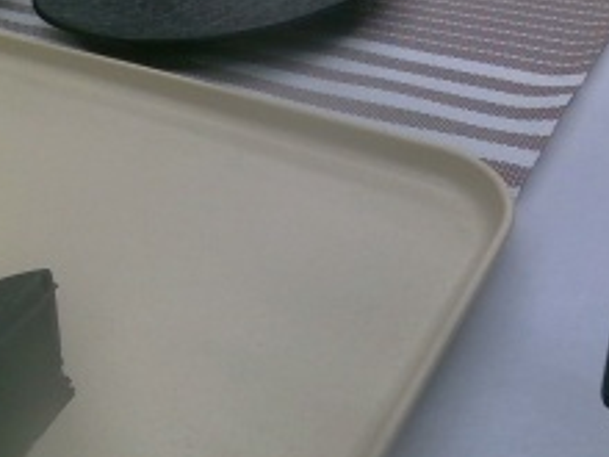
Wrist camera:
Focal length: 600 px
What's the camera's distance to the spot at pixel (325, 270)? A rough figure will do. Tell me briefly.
The spot at pixel (325, 270) is at a depth of 0.18m.
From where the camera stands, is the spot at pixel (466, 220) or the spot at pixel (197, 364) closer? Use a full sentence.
Between the spot at pixel (466, 220) and the spot at pixel (197, 364), the one closer to the camera is the spot at pixel (197, 364).
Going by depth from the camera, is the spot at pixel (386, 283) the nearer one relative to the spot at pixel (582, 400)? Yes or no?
no
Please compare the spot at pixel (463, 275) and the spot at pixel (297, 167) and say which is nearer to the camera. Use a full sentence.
Of the spot at pixel (463, 275) and the spot at pixel (297, 167), nearest the camera position is the spot at pixel (463, 275).
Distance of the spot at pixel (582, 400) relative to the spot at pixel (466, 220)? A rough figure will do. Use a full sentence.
The direct distance between the spot at pixel (466, 220) and the spot at pixel (582, 400) works out to 0.07m.
